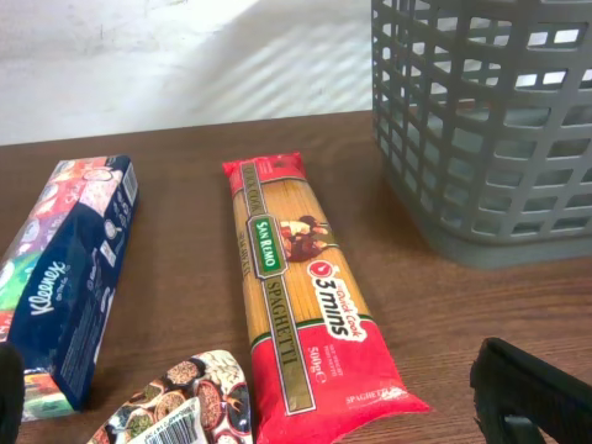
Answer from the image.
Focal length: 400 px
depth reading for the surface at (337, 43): 56 cm.
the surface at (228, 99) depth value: 58 cm.
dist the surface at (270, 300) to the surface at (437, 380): 12 cm.
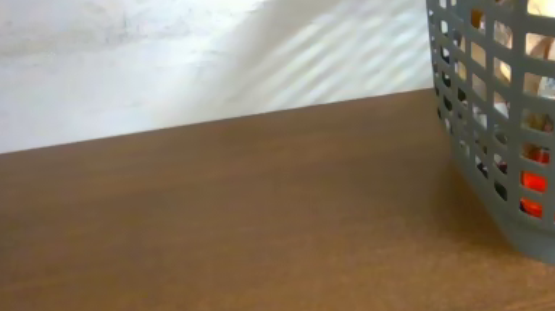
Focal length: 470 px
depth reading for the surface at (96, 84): 61 cm.
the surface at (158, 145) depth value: 60 cm.
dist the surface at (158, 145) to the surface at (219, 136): 7 cm.
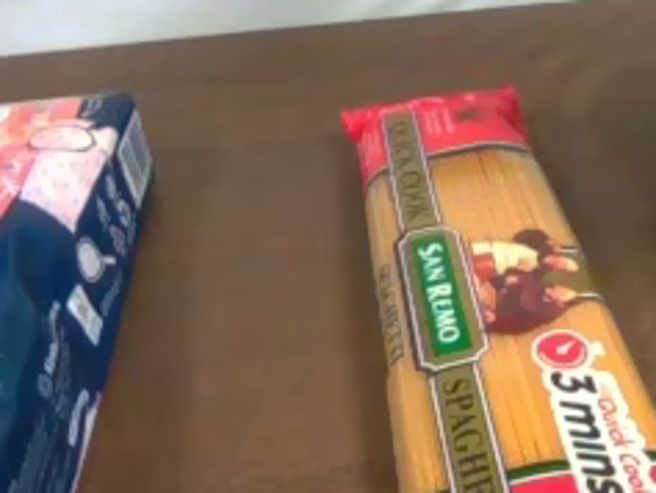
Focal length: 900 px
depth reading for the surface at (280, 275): 40 cm.
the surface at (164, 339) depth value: 38 cm.
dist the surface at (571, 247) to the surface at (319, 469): 13 cm.
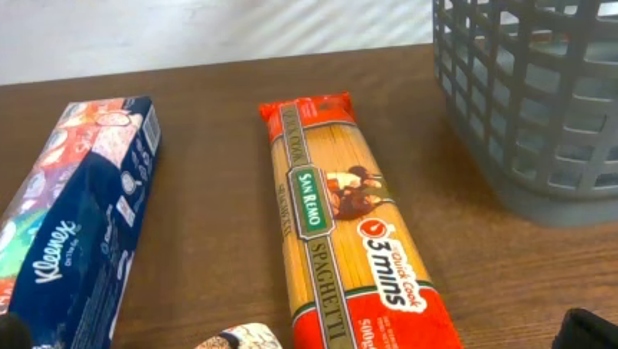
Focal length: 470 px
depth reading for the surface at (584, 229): 33 cm.
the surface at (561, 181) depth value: 30 cm.
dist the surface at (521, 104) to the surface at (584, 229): 12 cm.
